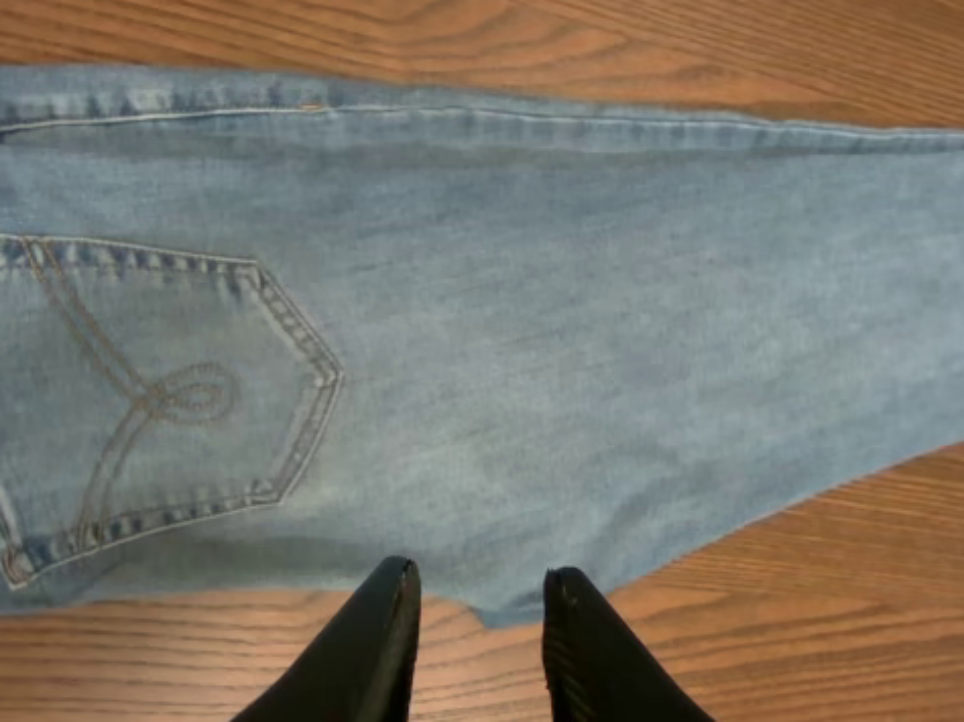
[INFO] the back pocket L/R of the fingertips: left
[INFO] the back pocket ahead of fingertips along the gripper's pointing direction: 0.19 metres
[INFO] camera range to the jeans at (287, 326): 0.31 metres
